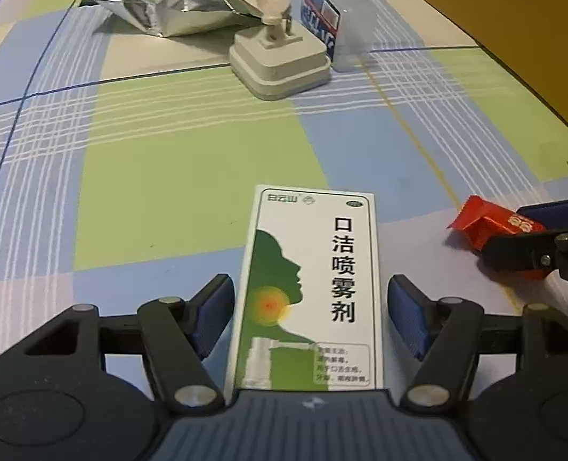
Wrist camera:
Tell me the distance from the viewpoint to the green-and-white spray box seen at (313,289). In cm, please.
About 13.5 centimeters.

How much is the distance from the white square gadget seen at (280,59) to the checked tablecloth seen at (160,166)? In cm, please.
About 11.0 centimeters.

Tell me the depth offset from the checked tablecloth seen at (160,166) to the silver foil bag seen at (165,2). In cm, please.
About 5.3 centimeters.

What distance is the large open cardboard box seen at (559,23) from the camera at? In cm, please.
About 23.3 centimeters.

